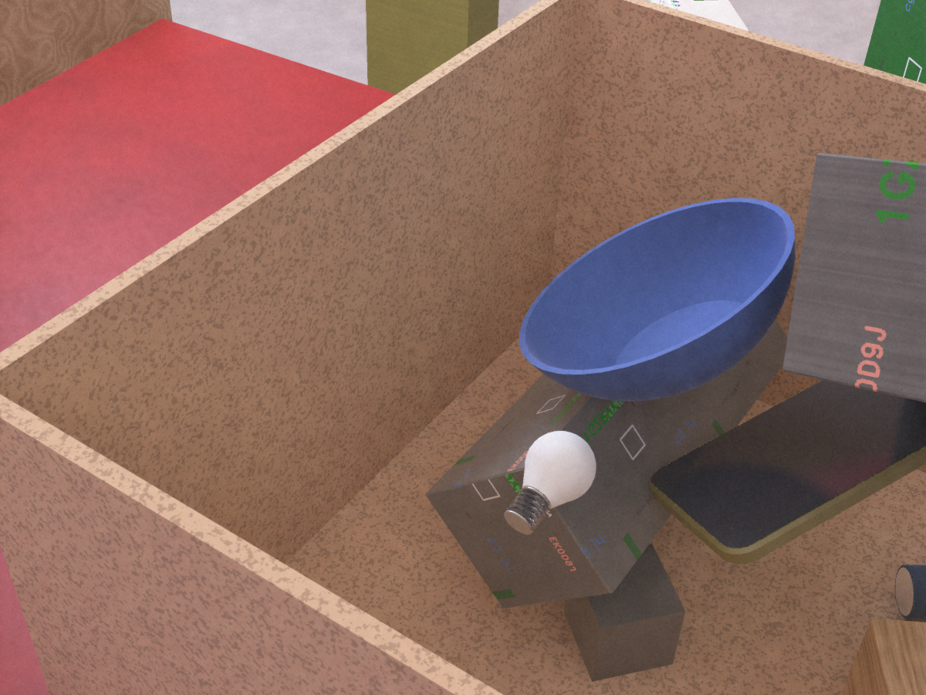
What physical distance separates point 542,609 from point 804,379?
0.697ft

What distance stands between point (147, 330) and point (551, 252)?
34.6 centimetres

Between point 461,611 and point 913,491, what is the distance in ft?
0.86

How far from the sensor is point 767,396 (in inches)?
28.21

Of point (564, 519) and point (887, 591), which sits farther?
point (887, 591)

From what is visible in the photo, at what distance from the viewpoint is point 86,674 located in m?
0.47

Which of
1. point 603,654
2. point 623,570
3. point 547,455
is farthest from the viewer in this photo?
point 603,654

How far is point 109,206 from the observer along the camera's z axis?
2.824 feet

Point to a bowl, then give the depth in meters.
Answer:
(664,301), 0.574 meters

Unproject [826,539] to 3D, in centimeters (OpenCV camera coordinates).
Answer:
(19.1, 10.1, 64.1)

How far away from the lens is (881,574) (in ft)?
2.05

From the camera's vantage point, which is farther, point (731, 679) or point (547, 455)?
point (731, 679)

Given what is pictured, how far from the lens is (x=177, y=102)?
976 mm

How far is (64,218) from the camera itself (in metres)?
0.85

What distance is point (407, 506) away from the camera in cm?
64.9

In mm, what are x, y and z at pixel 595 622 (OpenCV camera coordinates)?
(60, 124, 550)

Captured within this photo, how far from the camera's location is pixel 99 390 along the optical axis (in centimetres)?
44.5

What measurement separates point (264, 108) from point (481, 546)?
53.3 centimetres
